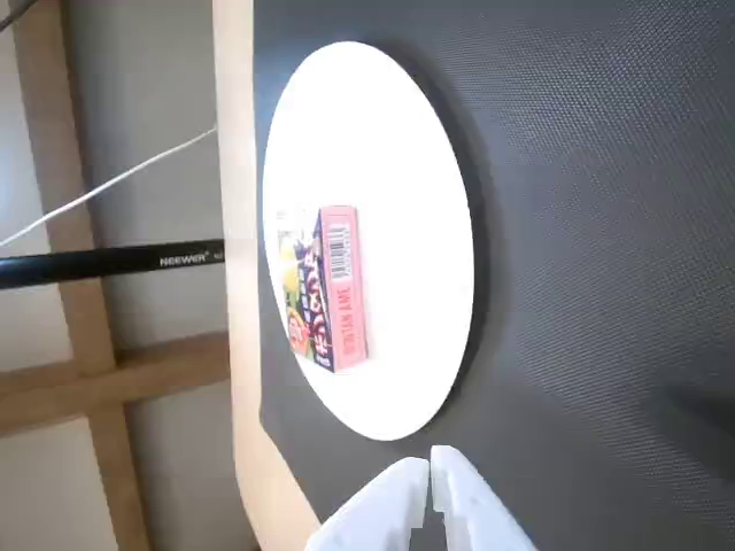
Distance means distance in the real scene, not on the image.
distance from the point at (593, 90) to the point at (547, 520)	5 inches
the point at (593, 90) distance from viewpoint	4 inches
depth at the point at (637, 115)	4 inches
